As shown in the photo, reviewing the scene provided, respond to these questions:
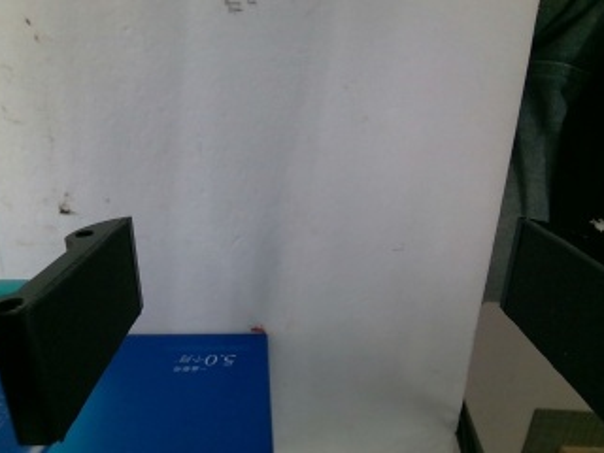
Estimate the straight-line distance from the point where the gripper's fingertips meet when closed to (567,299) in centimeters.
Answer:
5.7

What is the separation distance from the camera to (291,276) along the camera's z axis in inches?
10.00

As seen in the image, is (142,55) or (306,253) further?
(306,253)

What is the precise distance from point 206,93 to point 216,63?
0.64 inches

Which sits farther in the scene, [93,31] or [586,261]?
[93,31]

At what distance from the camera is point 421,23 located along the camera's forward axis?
0.22 meters

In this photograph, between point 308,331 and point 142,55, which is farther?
point 308,331

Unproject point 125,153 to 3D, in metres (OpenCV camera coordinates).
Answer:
(-0.098, -0.040, 0.222)

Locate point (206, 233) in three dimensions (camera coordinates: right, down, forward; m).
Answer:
(-0.057, 0.004, 0.240)

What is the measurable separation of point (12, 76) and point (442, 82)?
0.23 m

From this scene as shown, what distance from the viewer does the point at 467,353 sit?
28.5cm

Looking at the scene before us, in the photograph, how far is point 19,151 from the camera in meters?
0.22

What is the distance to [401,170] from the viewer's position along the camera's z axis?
0.24 metres

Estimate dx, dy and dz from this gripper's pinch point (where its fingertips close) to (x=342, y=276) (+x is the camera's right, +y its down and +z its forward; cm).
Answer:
(2.0, 2.4, 14.4)

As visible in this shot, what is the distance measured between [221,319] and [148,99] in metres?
0.14

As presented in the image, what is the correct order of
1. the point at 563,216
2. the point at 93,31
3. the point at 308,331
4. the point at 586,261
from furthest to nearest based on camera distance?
the point at 563,216 > the point at 308,331 > the point at 93,31 > the point at 586,261

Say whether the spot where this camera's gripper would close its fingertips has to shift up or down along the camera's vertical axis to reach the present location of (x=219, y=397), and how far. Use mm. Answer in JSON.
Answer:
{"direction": "down", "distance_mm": 79}

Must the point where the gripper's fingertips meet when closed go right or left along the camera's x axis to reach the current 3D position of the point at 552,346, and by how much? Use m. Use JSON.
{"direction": "right", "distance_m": 0.047}

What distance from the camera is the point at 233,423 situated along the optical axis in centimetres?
19.0

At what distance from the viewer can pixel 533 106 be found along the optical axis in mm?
354

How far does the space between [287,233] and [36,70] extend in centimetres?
15.9

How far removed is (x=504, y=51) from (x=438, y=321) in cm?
16.7

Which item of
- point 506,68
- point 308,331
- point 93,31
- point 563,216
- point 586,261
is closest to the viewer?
point 586,261

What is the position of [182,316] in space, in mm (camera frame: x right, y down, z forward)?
(-76, 56, 254)

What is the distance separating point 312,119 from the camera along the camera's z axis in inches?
8.95

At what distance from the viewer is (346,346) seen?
273mm

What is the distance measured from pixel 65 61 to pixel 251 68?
0.10m
